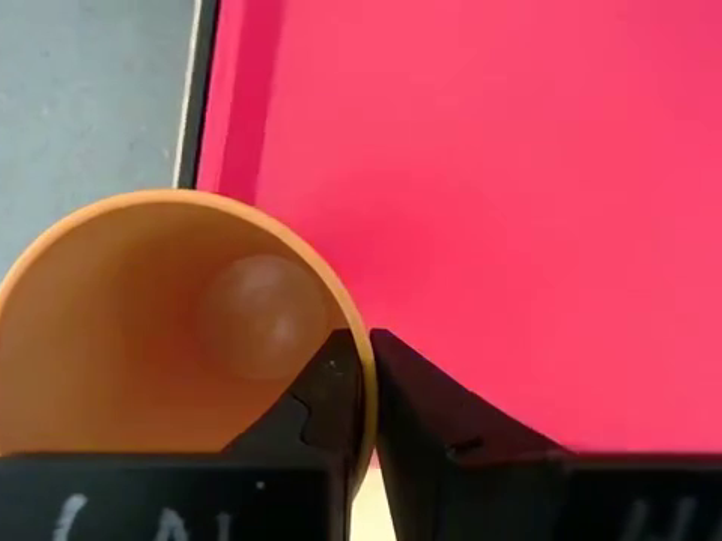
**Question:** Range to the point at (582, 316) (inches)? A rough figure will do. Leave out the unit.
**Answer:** 9

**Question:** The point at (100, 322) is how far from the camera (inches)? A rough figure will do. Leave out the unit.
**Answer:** 4

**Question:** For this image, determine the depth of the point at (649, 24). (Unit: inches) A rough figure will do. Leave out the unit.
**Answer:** 8

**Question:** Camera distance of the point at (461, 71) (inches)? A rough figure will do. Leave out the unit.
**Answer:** 8

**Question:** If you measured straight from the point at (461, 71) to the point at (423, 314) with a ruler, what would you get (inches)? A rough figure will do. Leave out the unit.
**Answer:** 4

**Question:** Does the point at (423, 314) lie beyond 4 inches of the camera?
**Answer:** yes

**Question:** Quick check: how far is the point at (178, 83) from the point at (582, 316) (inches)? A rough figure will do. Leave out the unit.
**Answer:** 8

